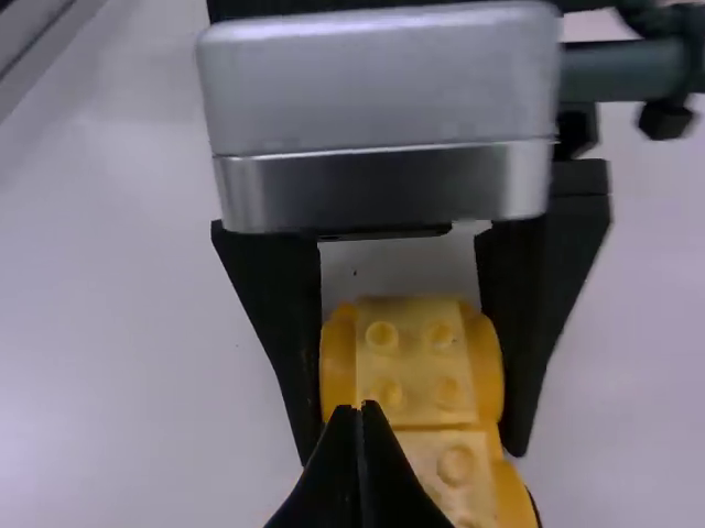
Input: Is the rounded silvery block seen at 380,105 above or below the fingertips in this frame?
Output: above
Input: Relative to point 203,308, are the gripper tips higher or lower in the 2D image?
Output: lower
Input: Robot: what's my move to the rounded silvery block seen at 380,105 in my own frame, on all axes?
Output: 0.003m to the right, 0.066m up, 0.002m forward
